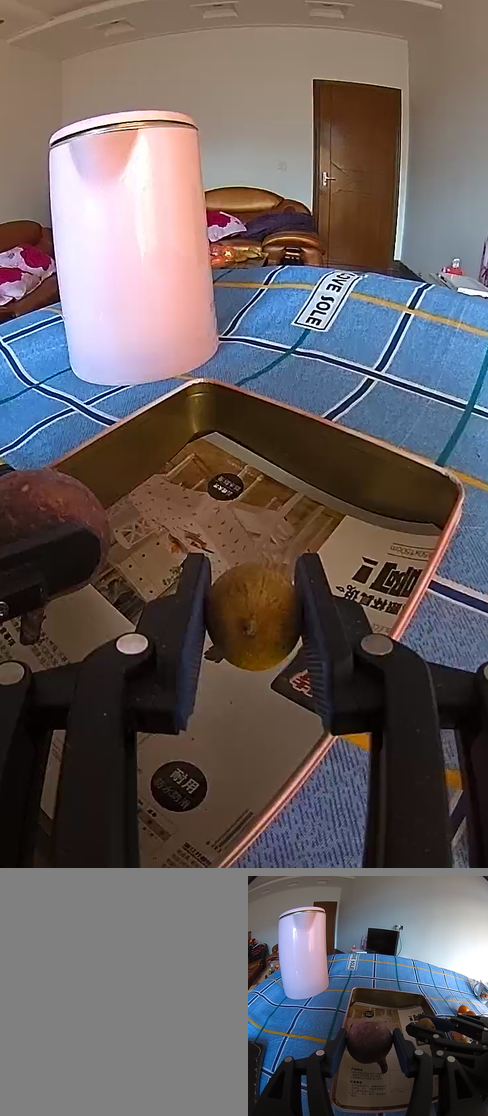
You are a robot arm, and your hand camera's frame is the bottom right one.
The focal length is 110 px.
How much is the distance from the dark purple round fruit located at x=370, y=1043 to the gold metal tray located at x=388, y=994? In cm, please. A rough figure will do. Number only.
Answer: 14
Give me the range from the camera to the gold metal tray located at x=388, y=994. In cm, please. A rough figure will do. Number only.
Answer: 23
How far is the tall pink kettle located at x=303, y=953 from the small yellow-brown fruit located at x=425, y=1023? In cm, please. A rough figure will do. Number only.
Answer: 26
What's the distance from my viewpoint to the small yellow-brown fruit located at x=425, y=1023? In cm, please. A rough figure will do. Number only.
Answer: 14
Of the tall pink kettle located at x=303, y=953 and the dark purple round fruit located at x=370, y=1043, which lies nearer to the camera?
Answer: dark purple round fruit
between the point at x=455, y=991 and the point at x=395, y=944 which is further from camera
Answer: point at x=395, y=944
